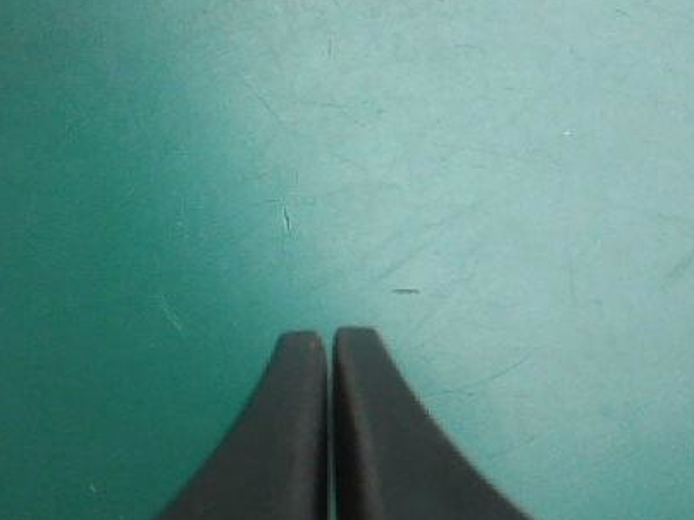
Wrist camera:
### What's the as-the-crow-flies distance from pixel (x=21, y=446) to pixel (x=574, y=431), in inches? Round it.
approx. 8 in

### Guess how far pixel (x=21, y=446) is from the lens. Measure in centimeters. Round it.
approx. 31 cm

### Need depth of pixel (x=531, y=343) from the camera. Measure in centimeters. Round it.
approx. 31 cm

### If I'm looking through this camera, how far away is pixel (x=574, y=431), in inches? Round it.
approx. 12 in

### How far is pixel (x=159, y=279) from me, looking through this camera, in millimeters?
approx. 313 mm

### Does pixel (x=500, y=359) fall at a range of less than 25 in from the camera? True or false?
true

